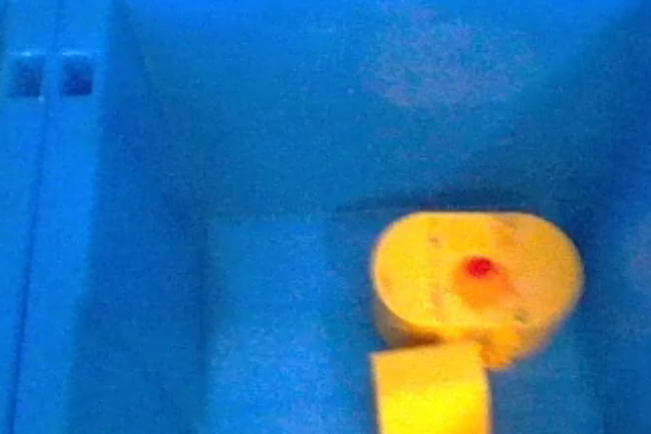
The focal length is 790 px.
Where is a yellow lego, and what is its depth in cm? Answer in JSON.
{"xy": [432, 388], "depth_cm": 22.5}
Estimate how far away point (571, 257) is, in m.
0.244
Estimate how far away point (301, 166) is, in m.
0.247
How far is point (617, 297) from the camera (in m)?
0.226
